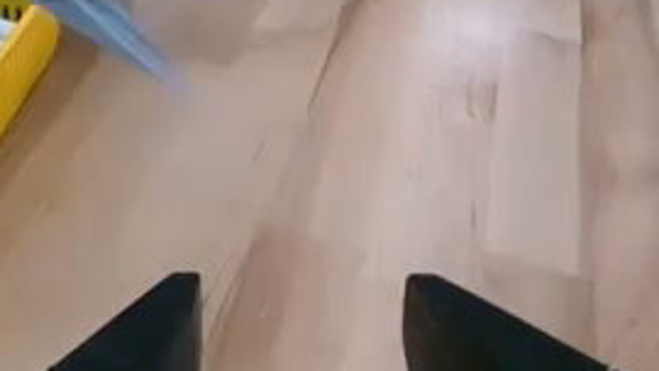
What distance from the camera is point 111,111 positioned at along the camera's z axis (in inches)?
14.75

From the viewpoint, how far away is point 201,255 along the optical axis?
1.046 feet

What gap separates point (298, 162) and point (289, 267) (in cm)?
6.5

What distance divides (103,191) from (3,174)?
4.5 centimetres

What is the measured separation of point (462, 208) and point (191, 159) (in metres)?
0.125

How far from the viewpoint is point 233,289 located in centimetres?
30.9

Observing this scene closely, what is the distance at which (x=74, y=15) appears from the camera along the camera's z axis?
246 mm

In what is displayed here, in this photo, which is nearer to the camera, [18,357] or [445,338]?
[445,338]

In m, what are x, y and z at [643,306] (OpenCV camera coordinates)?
(0.127, 0.049, 0.340)

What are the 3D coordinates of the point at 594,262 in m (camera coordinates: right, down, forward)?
(0.112, 0.033, 0.354)

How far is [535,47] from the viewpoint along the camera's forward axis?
47.6 cm

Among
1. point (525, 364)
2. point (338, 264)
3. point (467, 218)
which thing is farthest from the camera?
point (467, 218)

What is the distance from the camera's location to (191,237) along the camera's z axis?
0.324 m

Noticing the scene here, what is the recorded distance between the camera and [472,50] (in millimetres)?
463

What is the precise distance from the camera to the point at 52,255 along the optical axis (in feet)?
1.002

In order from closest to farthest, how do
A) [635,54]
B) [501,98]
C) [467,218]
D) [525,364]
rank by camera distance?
[525,364] → [467,218] → [501,98] → [635,54]

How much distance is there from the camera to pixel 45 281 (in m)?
0.296

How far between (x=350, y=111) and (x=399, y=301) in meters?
0.120

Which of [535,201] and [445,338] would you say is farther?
[535,201]

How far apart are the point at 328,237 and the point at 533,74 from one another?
0.182 metres

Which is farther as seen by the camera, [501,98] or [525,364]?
[501,98]

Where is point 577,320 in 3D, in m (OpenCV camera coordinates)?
(0.097, 0.054, 0.328)

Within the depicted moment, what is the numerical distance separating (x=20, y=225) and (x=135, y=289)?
0.059 meters
